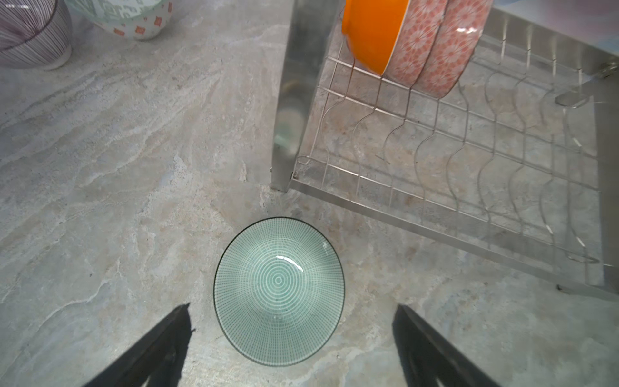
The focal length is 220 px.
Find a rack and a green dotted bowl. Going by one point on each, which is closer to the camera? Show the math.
Rack: pixel (474, 168), depth ≈ 29.9 cm
Green dotted bowl: pixel (278, 288), depth ≈ 23.6 cm
Depths: 23.6 < 29.9
Closer: green dotted bowl
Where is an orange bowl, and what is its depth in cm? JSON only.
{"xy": [372, 19], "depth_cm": 20.5}
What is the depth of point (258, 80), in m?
0.295
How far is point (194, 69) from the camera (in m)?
0.288
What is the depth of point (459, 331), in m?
0.252
